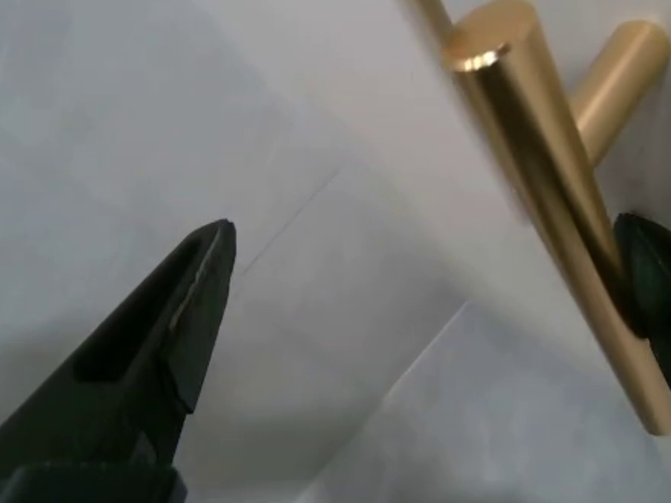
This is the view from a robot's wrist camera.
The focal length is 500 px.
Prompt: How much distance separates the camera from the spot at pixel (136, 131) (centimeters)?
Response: 53

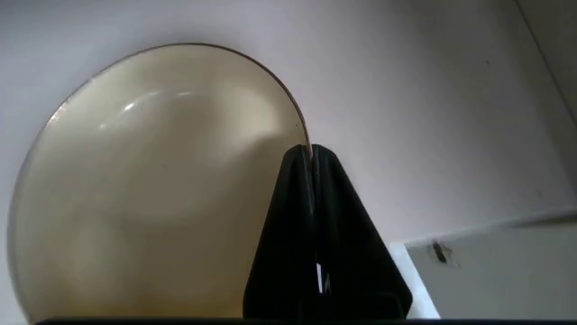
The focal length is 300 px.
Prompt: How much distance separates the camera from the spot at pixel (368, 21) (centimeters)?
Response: 20

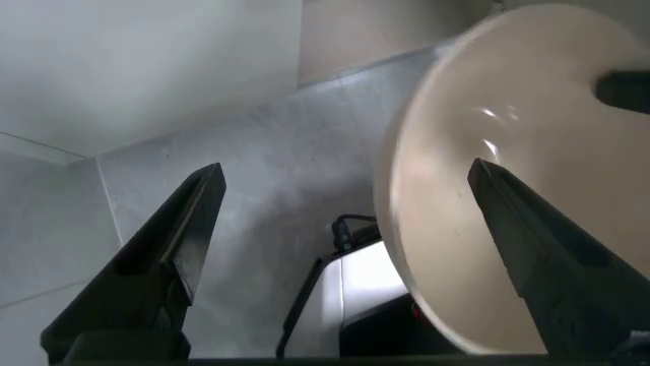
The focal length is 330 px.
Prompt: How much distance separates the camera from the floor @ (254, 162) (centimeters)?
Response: 68

